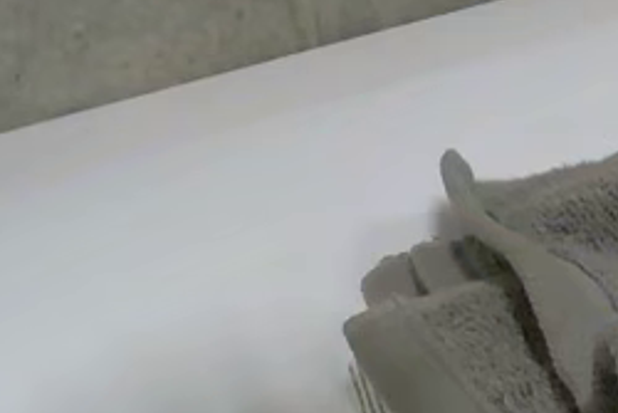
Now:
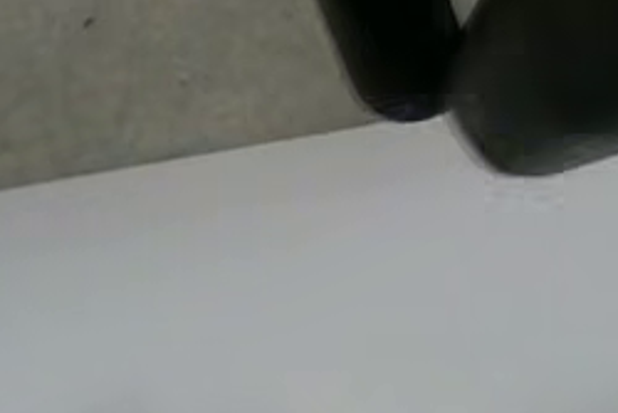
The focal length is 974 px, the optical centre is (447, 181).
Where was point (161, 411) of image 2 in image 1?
[50, 354]
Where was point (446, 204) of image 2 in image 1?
[345, 128]
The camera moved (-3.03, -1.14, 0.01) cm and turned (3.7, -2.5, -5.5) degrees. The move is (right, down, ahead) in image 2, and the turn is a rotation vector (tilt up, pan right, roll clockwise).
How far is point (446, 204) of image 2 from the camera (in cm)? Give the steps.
Same point in image 1: (345, 128)
Lens distortion: small
Without the rotation = (345, 128) rotated by (-3.7, 2.5, 5.5) degrees = (390, 183)
Disparity in x = 390 - 446 = -56 px
Pixels from centre = 390 - 447 = -57 px
Depth = (focal length * move right - pixels from centre * move ahead) / disparity = (974 * (-3.03) - (-57) * 0.01) / (-56) = (-2951.22 - (-0.57)) / (-56) = -2950.65 / (-56) = 52.7 cm
